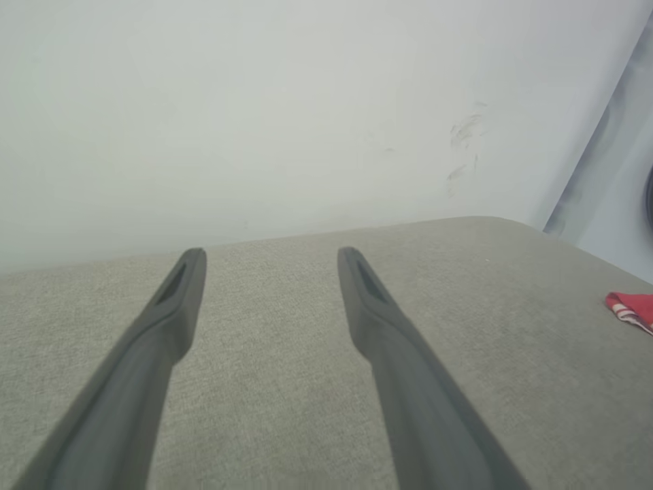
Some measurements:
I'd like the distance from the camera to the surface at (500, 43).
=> 25.5 inches
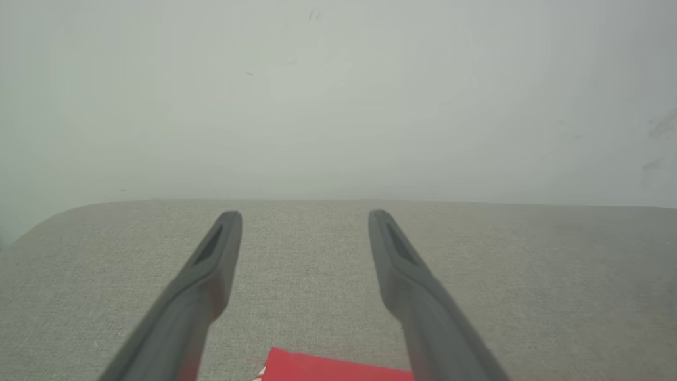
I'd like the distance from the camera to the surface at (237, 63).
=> 21.6 inches
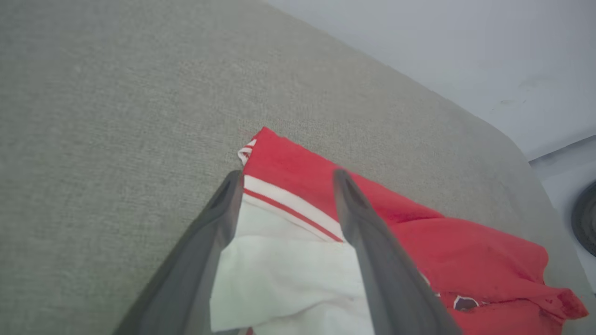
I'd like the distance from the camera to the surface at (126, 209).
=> 5.4 inches
